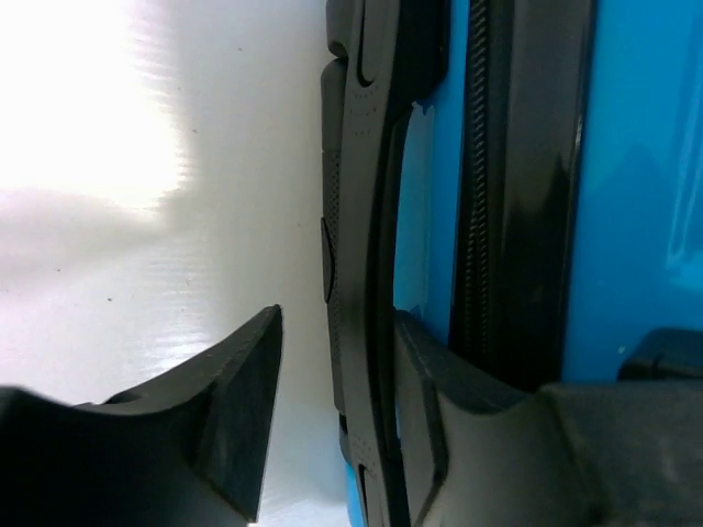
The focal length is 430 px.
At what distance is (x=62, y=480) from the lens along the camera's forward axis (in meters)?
0.04

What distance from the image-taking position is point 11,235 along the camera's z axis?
0.14 metres

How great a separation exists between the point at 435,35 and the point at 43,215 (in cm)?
14.2

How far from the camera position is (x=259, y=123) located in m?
0.19

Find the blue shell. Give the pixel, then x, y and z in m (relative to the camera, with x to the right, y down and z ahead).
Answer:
[637, 165], at (0.058, -0.020, 0.087)

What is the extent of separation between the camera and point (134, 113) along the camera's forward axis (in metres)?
0.16

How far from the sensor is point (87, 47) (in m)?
0.15

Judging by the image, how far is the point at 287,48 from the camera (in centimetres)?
18.6

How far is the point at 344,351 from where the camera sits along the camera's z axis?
15.3 centimetres

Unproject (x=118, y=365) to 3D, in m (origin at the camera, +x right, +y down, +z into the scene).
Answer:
(-0.096, 0.041, 0.173)

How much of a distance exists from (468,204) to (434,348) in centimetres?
3.9

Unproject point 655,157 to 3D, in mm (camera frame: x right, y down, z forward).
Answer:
(60, -21, 85)

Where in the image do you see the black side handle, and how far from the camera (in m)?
[357,220], 0.136 m

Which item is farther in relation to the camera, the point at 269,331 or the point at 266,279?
the point at 266,279

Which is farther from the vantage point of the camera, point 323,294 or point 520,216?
point 323,294

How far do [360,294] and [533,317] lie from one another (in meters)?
0.05

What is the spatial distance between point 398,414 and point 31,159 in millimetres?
146

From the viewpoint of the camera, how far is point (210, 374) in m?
0.09

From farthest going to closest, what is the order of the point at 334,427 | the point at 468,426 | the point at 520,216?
the point at 334,427 > the point at 520,216 > the point at 468,426
